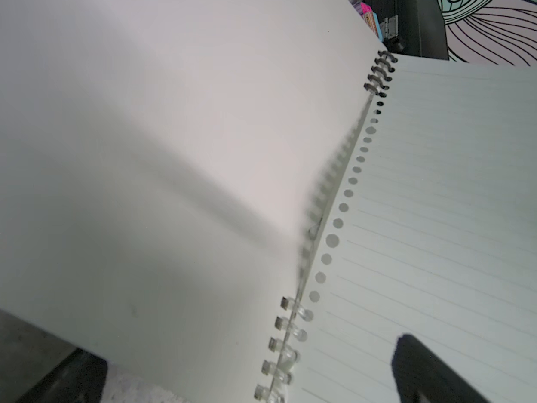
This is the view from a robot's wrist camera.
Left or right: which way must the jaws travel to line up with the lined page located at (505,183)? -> right
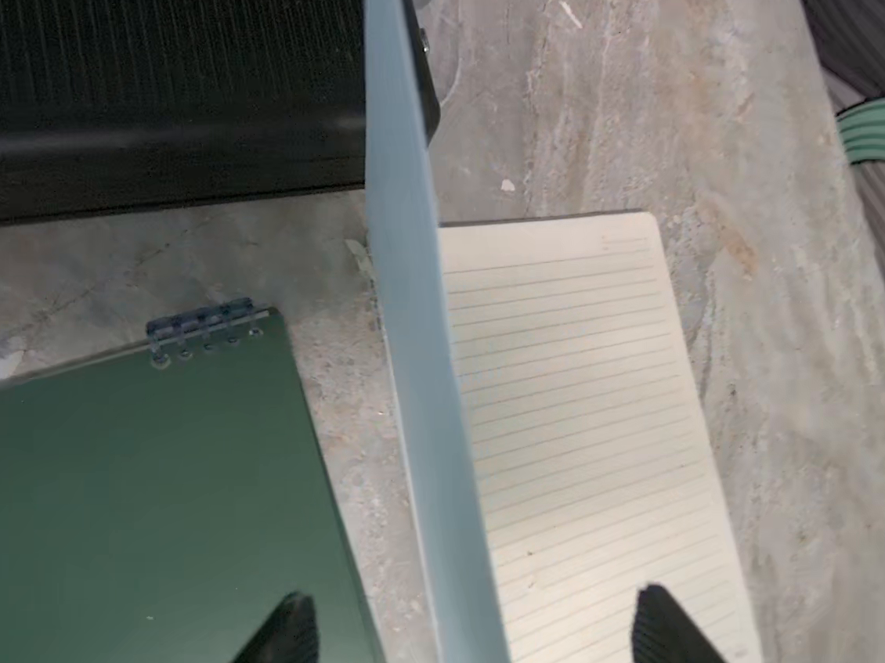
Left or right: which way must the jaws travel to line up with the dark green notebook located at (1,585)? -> left
